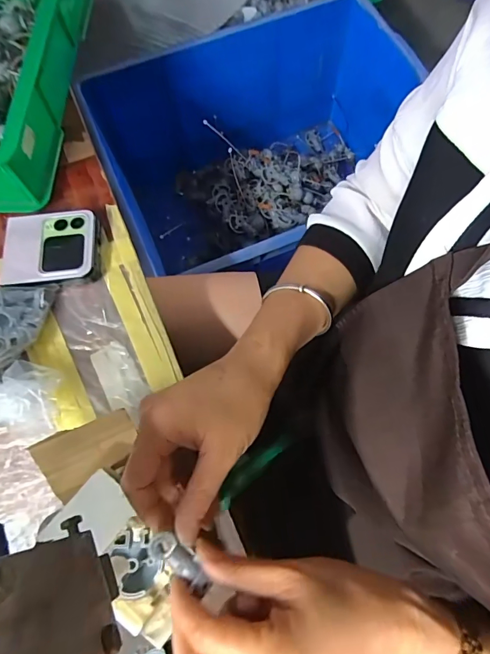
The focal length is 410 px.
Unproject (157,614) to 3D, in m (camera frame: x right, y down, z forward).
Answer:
(-0.057, 0.189, 0.279)

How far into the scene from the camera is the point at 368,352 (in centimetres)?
27.1

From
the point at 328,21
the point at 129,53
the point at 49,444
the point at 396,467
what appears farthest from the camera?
the point at 129,53

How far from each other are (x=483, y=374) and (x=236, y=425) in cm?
14.3

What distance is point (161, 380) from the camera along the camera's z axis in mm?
383

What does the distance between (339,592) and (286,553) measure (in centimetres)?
20.6

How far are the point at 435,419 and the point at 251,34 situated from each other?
2.589ft

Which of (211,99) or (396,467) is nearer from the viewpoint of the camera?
(396,467)

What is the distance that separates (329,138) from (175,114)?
35.9 cm

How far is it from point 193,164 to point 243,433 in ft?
2.729

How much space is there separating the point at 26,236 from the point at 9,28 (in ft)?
1.101

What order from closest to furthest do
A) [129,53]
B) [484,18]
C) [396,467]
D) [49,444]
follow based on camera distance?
[484,18]
[396,467]
[49,444]
[129,53]

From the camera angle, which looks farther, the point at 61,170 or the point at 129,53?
the point at 129,53

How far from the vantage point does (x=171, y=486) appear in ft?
0.886

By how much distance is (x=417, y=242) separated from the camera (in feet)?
0.756

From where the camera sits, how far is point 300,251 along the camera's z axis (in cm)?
35.0

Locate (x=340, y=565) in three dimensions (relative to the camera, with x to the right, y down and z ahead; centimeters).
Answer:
(5.5, 13.7, 23.8)

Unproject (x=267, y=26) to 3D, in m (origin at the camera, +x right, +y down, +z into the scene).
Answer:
(0.041, -0.543, 0.739)

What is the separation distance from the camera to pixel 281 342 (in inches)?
11.03

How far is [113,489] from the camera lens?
11.83 inches

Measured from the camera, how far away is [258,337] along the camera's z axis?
287 mm

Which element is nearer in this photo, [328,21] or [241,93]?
[328,21]

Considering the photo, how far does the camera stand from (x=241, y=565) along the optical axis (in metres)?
0.236
